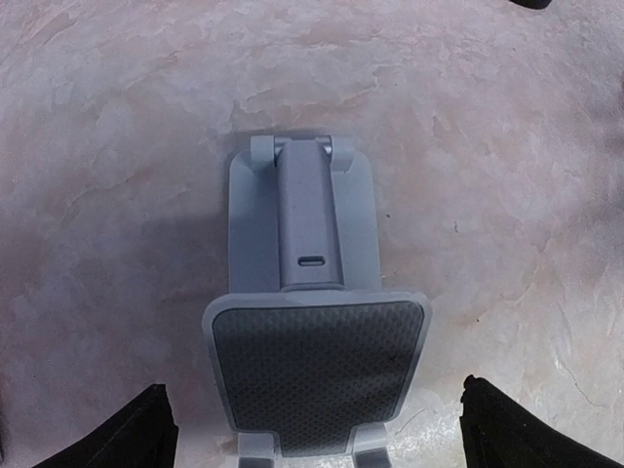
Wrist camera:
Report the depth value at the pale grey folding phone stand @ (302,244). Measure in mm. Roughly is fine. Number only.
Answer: 117
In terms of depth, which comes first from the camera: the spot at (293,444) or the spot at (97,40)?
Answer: spot at (293,444)
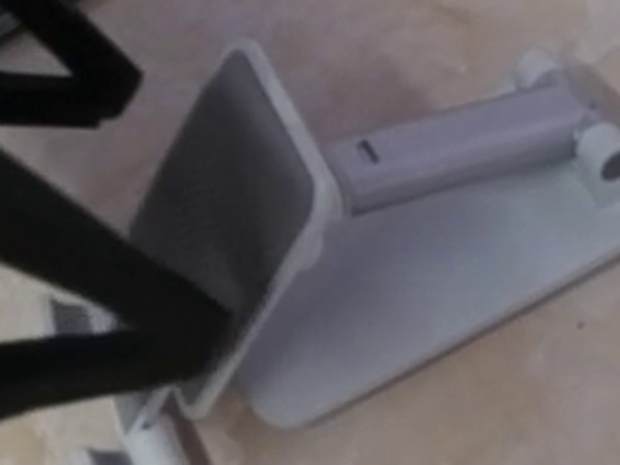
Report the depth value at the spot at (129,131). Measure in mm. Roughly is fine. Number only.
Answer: 360
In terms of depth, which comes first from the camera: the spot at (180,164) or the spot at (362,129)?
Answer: spot at (180,164)
